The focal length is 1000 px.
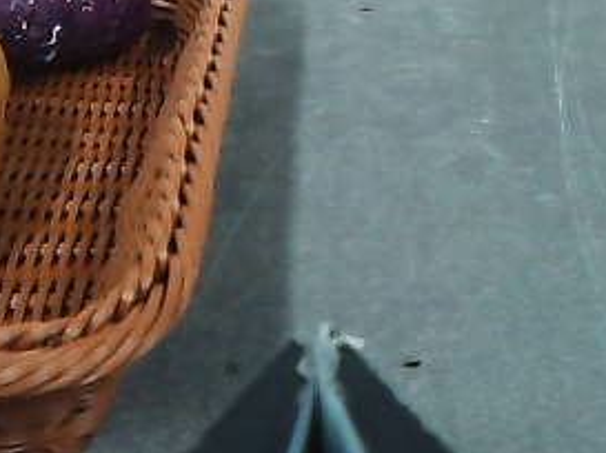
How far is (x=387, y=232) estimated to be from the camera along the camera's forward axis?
1.140ft

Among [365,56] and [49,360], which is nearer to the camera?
[49,360]

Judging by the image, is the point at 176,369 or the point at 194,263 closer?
the point at 194,263

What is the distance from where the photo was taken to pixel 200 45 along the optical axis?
33.0cm

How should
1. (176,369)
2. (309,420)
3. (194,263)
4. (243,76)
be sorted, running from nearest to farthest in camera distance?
(309,420) < (194,263) < (176,369) < (243,76)

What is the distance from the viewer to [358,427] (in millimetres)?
102

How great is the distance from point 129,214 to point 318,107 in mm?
124

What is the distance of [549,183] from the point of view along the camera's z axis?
0.37 meters

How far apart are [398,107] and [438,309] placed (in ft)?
0.41

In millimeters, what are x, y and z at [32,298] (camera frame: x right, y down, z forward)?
(-80, 21, 300)

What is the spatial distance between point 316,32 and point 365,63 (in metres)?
0.04

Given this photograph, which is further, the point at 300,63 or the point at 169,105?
the point at 300,63

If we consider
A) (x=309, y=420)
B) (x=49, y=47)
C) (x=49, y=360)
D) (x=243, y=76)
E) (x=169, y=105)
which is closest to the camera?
(x=309, y=420)

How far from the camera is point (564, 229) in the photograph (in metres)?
0.35

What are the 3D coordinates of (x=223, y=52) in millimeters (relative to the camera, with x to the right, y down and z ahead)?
(-26, -58, 329)

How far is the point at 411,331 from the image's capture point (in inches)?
12.12

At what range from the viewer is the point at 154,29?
43.7 cm

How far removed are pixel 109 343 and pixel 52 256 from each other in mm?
107

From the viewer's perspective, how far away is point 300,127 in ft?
1.31

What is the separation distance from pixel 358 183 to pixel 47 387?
0.598ft

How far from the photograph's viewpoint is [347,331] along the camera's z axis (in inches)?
12.11

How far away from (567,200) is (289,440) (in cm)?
28.5

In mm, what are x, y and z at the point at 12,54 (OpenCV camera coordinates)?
(-106, -63, 367)
